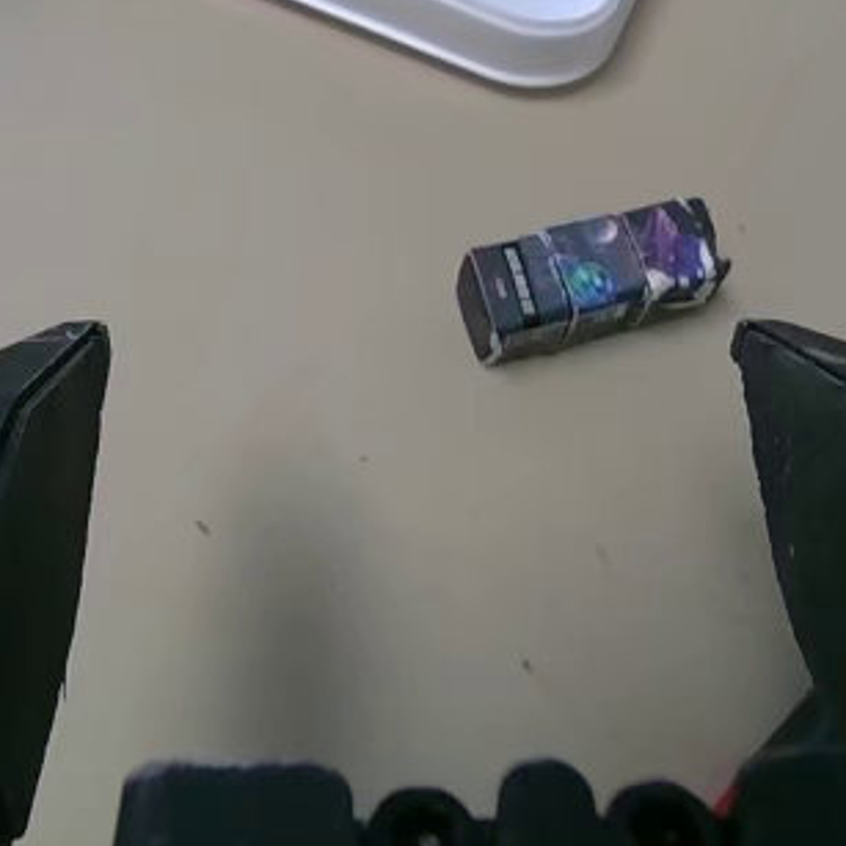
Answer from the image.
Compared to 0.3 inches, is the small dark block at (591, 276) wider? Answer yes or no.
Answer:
yes
